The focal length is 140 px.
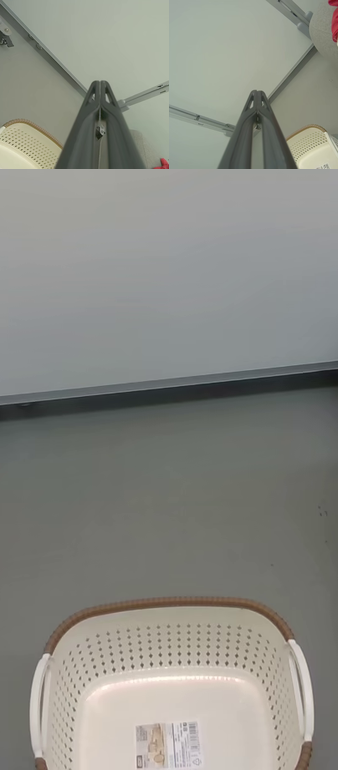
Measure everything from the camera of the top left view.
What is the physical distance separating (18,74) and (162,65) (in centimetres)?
73.0

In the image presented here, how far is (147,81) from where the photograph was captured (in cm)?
81.8

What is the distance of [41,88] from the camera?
28.82 inches

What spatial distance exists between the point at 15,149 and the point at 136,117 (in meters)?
0.817

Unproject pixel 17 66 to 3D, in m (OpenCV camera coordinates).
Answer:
(-0.306, -0.082, 0.671)

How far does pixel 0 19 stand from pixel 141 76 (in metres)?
0.744

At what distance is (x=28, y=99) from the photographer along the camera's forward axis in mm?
648

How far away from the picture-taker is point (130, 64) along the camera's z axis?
76.2cm

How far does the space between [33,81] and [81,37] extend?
0.323m

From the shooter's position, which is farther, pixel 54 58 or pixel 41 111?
pixel 54 58

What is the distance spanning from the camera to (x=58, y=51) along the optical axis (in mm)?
775

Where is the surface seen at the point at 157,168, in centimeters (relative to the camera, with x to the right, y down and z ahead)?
(28.3, 32.7, 53.1)

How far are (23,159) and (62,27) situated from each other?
0.578 m

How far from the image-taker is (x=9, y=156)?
0.490 meters

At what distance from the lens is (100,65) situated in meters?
0.793

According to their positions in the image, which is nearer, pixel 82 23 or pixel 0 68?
pixel 0 68

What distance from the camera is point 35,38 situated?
0.744 metres

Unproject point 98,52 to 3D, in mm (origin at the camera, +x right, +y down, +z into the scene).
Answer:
(78, -170, 742)

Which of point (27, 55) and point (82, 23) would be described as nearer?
point (82, 23)

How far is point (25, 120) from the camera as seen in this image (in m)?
0.422

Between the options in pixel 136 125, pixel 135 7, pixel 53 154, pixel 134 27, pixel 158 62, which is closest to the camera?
pixel 53 154

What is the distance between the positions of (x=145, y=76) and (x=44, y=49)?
586 mm

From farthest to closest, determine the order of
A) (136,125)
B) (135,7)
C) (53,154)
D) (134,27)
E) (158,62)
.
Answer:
(136,125) > (158,62) > (134,27) > (135,7) > (53,154)
